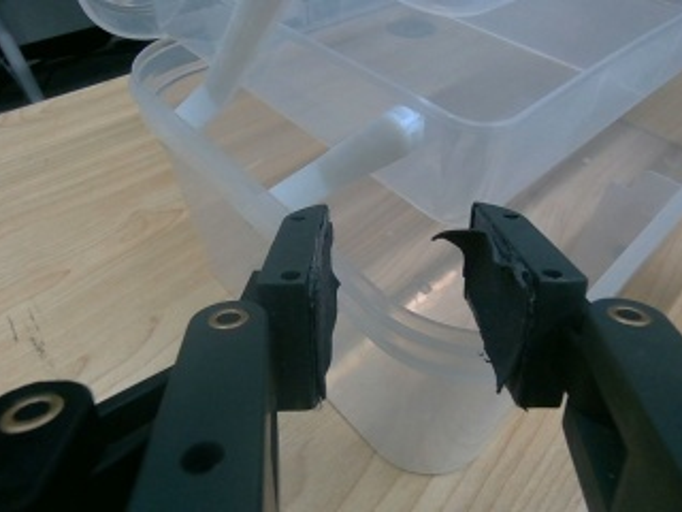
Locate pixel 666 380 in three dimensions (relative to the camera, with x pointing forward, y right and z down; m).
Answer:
(0.058, 0.043, 0.017)

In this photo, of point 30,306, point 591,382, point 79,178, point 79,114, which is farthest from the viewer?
point 79,114

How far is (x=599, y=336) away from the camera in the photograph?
6.9cm

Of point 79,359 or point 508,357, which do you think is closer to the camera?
point 508,357

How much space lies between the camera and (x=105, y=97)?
37.4cm

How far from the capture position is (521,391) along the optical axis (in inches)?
3.33

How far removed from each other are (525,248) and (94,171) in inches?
11.79

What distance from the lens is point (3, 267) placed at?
0.254 m

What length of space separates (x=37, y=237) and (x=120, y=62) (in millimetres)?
1845

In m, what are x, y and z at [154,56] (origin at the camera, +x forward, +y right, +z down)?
(0.200, -0.078, -0.084)

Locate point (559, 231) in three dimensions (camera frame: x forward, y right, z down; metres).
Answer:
(0.263, 0.128, -0.014)

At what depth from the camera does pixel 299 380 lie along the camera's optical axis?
0.278ft

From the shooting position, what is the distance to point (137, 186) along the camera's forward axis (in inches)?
11.74

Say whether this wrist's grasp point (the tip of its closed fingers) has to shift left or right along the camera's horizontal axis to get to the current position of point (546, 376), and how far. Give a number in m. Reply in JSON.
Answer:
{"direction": "right", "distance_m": 0.021}

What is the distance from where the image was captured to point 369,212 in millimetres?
277

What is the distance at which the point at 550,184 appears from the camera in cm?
29.1

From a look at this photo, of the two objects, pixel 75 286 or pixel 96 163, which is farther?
pixel 96 163

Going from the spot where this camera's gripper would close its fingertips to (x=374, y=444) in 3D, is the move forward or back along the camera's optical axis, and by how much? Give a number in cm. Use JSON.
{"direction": "forward", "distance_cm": 7.0}

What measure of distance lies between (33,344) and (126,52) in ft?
6.512

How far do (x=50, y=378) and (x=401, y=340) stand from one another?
175mm

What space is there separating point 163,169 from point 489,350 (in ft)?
0.886

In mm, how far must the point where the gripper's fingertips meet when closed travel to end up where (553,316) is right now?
39

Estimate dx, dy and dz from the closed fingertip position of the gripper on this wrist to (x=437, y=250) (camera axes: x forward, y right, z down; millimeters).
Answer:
(145, 38, -5)

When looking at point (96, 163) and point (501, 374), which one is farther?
point (96, 163)

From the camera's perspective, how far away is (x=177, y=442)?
2.14 inches

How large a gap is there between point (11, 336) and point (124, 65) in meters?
1.879

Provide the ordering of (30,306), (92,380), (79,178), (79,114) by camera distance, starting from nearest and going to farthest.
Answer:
(92,380) → (30,306) → (79,178) → (79,114)
